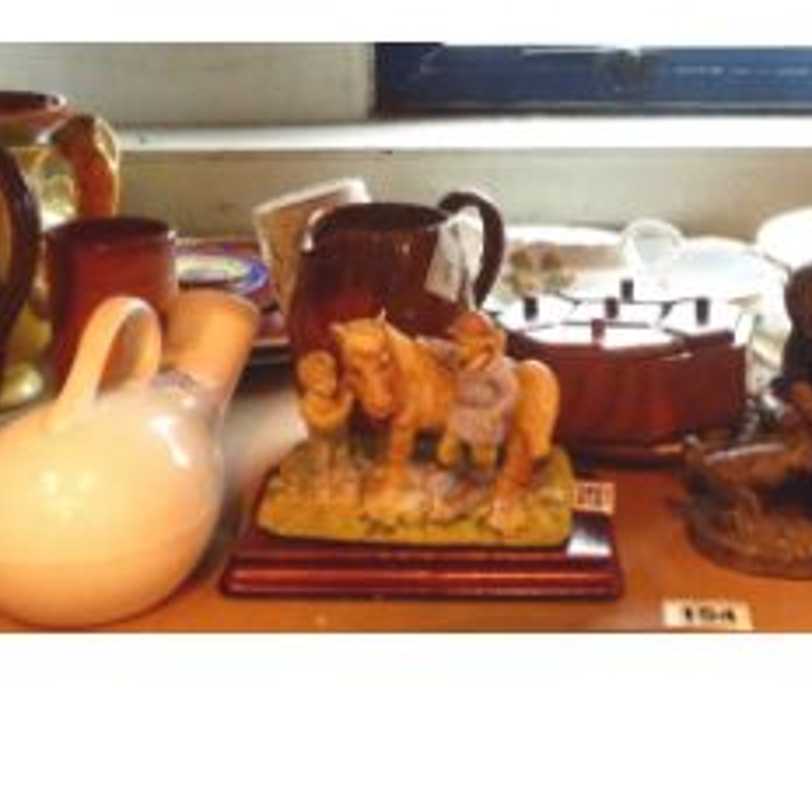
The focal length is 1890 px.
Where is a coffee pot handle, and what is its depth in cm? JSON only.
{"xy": [15, 215], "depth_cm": 87.3}
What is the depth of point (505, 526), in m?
0.866
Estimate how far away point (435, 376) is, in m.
0.868
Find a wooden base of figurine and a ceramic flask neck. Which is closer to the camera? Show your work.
Wooden base of figurine: pixel (425, 568), depth ≈ 85.5 cm
Ceramic flask neck: pixel (208, 348), depth ≈ 94.5 cm
Comparison: 85.5 < 94.5
Closer to the camera: wooden base of figurine
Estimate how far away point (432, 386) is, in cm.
86.7
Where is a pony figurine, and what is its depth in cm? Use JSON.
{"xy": [435, 397], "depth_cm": 86.8}
